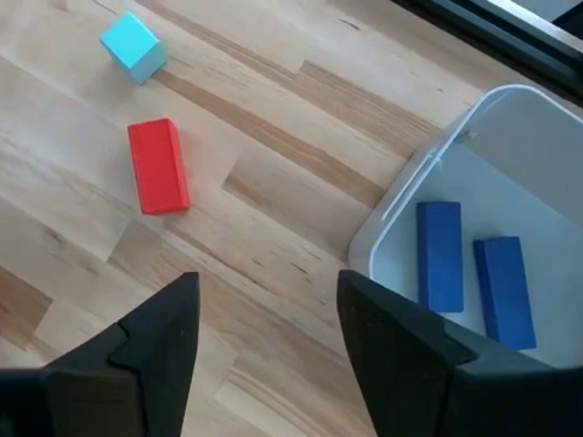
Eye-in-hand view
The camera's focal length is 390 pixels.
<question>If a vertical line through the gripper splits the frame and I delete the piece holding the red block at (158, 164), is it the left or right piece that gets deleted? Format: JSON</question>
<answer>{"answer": "left"}</answer>
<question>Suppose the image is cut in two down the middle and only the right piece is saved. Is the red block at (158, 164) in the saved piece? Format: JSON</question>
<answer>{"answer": "no"}</answer>
